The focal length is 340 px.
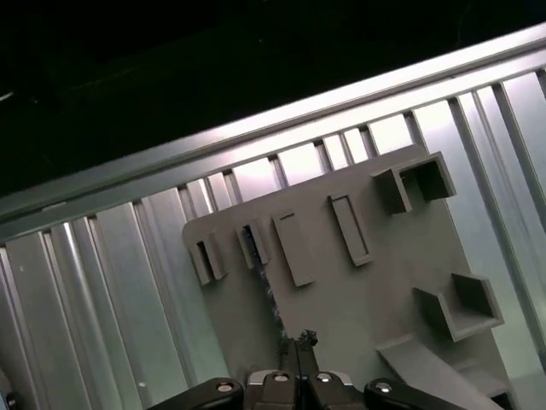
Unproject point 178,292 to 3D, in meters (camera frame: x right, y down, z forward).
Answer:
(-0.076, 0.067, 0.274)

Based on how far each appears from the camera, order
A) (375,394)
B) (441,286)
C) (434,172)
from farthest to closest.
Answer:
(441,286) > (434,172) > (375,394)

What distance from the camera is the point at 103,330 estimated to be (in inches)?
10.80

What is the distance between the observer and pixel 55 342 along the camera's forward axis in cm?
27.4

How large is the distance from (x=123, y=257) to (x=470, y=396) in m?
0.253

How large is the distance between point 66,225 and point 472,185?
0.337 metres

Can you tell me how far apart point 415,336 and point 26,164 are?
3.929 ft

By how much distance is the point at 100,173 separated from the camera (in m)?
0.277

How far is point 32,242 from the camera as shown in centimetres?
27.7

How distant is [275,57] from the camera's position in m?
1.040

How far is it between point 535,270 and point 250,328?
23.8 cm

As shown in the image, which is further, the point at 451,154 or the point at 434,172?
the point at 451,154

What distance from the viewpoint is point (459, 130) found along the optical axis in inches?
11.07

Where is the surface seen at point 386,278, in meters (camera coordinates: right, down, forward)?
(0.091, 0.055, 0.267)

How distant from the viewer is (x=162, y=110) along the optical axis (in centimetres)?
102.7

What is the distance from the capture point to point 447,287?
0.874ft

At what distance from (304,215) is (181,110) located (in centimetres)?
86.7

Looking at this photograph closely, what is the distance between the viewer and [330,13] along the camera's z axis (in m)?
1.063

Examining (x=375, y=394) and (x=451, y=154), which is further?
(x=451, y=154)

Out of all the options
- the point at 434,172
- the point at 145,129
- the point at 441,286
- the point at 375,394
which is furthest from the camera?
the point at 145,129

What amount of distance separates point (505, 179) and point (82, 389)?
389 mm

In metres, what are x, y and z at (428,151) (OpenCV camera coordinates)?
(0.130, -0.048, 0.279)
